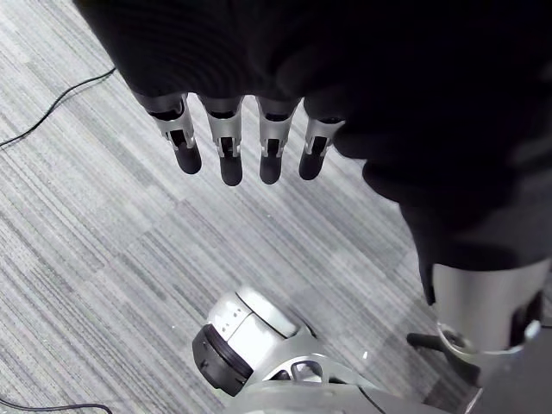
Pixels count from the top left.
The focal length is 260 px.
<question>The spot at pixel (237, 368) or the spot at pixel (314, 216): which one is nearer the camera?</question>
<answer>the spot at pixel (237, 368)</answer>
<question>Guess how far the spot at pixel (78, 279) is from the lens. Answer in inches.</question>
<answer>22.2 inches</answer>
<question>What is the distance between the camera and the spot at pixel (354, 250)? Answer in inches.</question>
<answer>24.7 inches</answer>
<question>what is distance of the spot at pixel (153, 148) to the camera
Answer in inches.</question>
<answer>24.7 inches</answer>
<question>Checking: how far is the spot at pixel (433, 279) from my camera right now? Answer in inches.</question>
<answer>3.5 inches</answer>
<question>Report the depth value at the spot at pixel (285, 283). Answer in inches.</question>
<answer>23.6 inches</answer>
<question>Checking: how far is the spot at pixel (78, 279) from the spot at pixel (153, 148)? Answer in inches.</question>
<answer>13.1 inches</answer>
